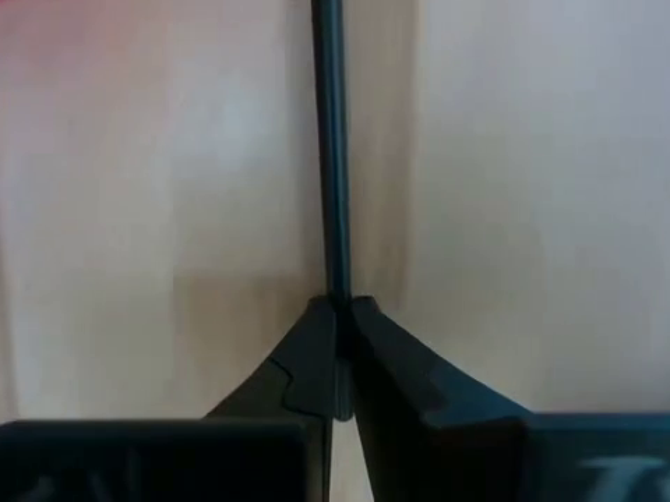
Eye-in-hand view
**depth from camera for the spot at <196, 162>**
0.095 m

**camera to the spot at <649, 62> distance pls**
0.089 m

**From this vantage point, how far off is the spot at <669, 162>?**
0.093 m

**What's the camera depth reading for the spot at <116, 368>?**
0.106 m

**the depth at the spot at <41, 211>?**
0.098 m

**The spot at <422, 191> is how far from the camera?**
0.095 m

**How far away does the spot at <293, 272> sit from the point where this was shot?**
0.100 m

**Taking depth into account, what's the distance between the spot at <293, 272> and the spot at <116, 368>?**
0.050 m

